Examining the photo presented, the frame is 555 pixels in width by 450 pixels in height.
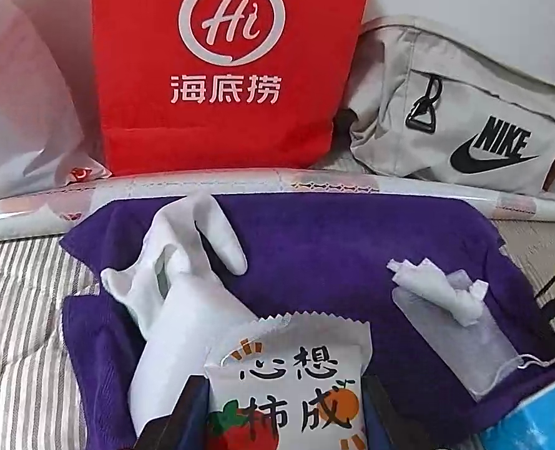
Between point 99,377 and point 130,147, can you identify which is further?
point 130,147

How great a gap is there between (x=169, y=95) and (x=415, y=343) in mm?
282

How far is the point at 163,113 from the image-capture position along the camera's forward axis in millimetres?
323

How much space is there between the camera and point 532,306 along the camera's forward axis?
0.894 feet

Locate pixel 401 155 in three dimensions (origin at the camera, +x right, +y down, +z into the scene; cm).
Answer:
(12.8, -7.5, 38.3)

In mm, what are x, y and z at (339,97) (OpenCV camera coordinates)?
(58, -125, 354)

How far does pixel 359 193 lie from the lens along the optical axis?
32.9 centimetres

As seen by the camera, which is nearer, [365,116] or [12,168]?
[12,168]

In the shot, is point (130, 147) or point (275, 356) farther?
point (130, 147)

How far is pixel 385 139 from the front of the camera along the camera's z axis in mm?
385

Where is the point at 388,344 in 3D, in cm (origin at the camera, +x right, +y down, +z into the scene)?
(7.7, 8.2, 25.0)

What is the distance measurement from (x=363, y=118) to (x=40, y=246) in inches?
13.04

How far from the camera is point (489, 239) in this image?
1.043 ft

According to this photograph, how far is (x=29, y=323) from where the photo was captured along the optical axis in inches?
8.81

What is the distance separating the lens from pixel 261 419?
9.8 cm

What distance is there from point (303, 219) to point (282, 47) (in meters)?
0.149

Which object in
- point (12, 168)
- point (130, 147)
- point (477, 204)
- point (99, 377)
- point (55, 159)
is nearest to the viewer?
point (99, 377)

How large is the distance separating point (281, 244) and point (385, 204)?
0.102m

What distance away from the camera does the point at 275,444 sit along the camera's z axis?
93 millimetres

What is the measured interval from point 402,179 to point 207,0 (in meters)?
0.243

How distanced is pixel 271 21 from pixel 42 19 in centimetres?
19.9

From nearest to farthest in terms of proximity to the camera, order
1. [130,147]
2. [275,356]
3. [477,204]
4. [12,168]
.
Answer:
[275,356], [12,168], [130,147], [477,204]

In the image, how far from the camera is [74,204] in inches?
10.69
